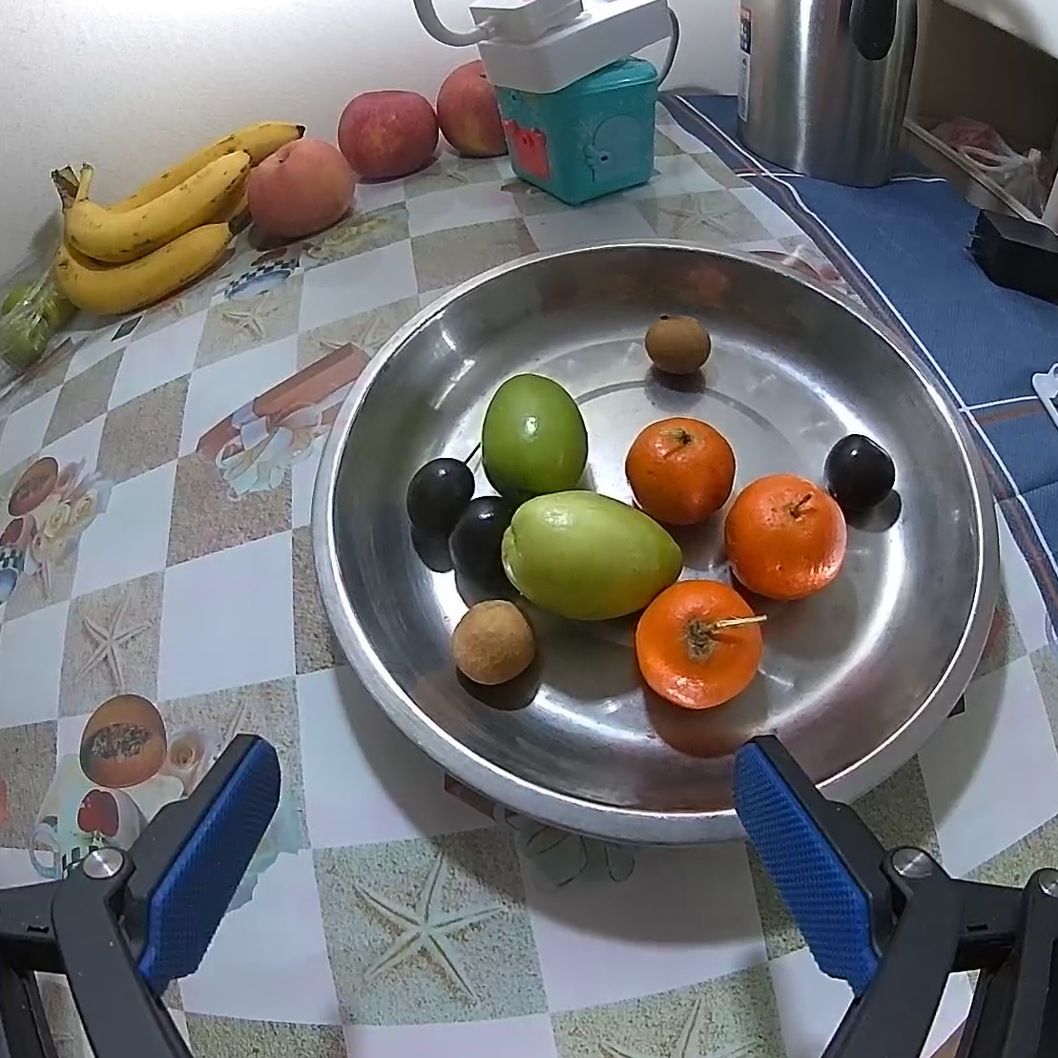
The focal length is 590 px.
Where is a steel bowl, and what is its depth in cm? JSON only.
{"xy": [867, 665], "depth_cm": 16.2}
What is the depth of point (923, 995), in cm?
4.0
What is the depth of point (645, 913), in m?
0.148
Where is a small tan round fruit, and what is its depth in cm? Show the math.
Location: (491, 639)
Edges: (463, 674), (522, 614)
Span in pixels = √((522 − 463)² + (674 − 614)²) = 84 px
Actual span ≈ 2.5 cm
Distance from the camera = focal length × actual span / span in pixels = 590 × 2.5 / 84 = 17.6 cm
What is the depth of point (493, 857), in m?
0.162
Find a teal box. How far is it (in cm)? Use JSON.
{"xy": [581, 139], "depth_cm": 25.3}
